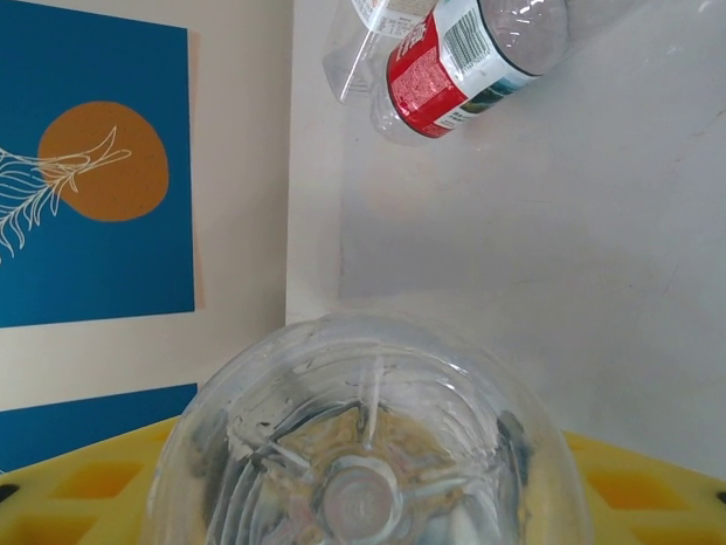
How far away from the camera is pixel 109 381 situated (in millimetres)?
681

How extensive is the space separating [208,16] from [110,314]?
1.461 ft

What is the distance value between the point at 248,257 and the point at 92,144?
0.265 meters

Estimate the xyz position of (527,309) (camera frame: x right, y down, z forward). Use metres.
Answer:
(0.097, 0.022, 0.271)

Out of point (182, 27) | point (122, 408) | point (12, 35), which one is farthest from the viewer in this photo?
point (122, 408)

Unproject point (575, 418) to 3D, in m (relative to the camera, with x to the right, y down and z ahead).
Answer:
(0.113, 0.078, 0.244)

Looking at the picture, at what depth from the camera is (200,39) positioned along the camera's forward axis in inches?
25.10

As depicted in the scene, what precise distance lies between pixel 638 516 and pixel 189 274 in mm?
709

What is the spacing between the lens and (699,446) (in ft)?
0.624

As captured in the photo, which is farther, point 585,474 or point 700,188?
point 700,188

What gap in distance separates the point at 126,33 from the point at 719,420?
28.33 inches

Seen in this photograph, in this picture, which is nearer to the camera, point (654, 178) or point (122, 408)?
point (654, 178)

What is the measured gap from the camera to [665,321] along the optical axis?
0.200 meters

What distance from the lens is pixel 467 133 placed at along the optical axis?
312 millimetres

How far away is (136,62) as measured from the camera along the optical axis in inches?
23.97

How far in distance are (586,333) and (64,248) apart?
2.130 ft

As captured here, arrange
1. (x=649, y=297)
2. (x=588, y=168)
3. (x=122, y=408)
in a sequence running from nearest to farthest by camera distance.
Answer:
(x=649, y=297) → (x=588, y=168) → (x=122, y=408)

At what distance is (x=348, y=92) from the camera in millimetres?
380

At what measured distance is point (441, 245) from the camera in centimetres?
34.4

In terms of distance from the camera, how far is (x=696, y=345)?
0.621 ft

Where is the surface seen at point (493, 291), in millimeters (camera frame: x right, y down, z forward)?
(84, 12, 296)

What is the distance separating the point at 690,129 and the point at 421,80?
0.447 feet

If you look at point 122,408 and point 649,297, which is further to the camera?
point 122,408
